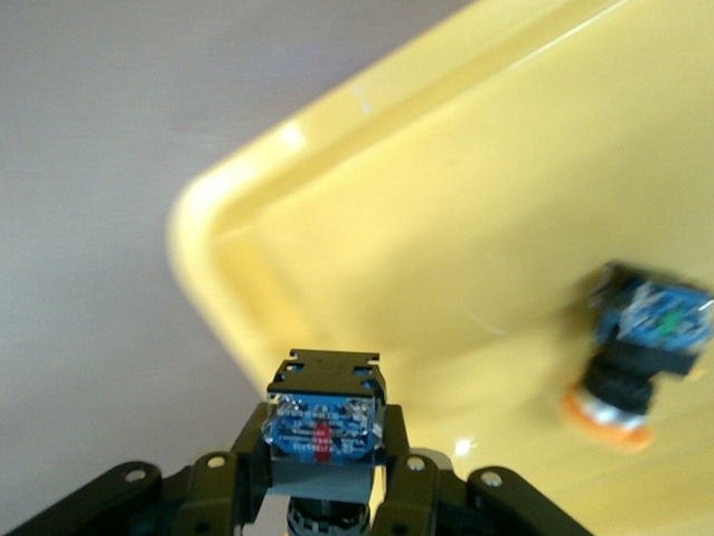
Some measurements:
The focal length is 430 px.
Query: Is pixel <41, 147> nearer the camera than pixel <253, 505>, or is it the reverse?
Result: pixel <253, 505>
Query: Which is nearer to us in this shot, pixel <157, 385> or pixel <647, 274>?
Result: pixel <647, 274>
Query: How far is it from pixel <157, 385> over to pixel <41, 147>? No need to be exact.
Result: 13 centimetres
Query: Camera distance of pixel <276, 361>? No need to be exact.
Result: 19 centimetres
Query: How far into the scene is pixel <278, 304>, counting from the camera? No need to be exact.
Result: 20 centimetres
